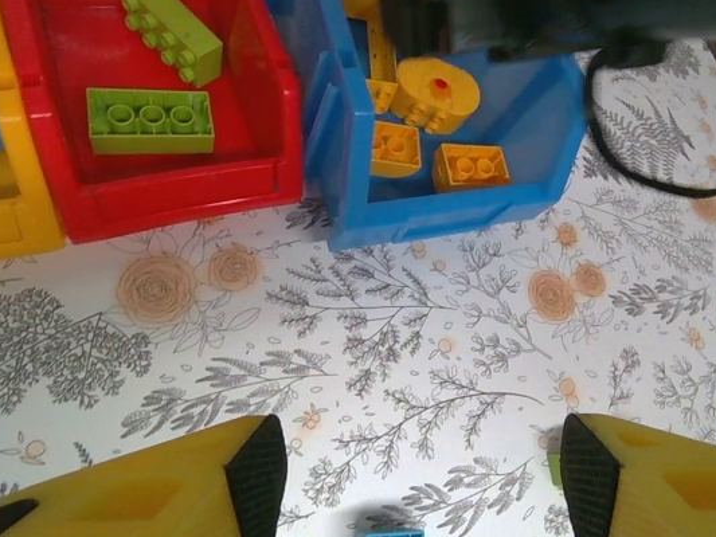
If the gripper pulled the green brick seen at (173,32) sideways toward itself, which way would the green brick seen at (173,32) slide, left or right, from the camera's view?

Right.

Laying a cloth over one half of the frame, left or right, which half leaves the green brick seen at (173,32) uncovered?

Right.

